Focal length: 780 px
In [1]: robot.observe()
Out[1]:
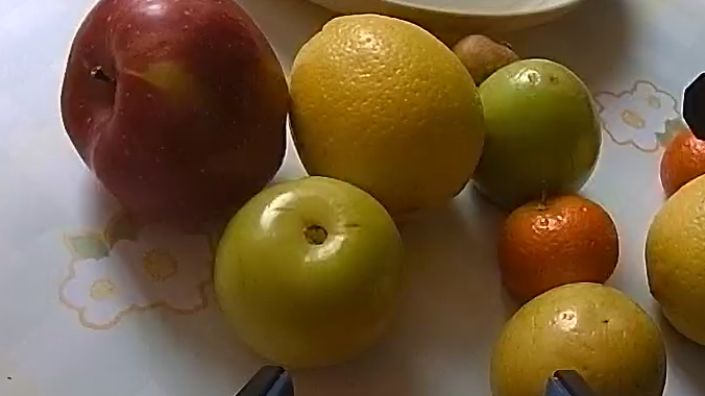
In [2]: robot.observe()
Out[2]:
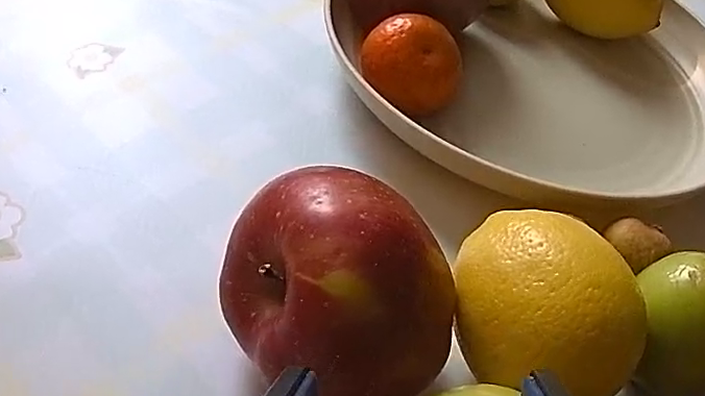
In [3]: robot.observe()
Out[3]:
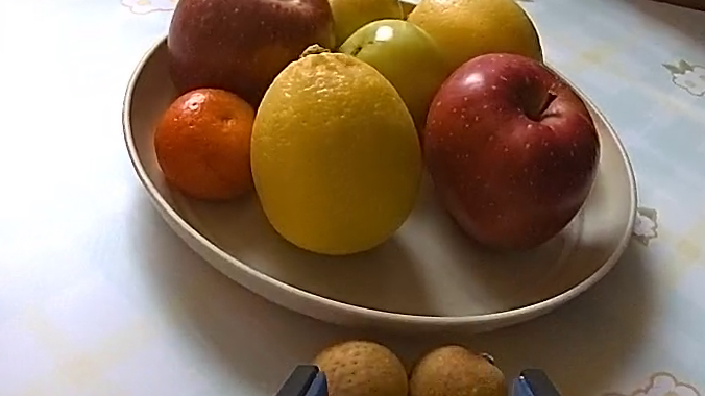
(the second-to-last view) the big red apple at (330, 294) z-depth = 18.4 cm
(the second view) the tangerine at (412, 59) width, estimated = 4.2 cm
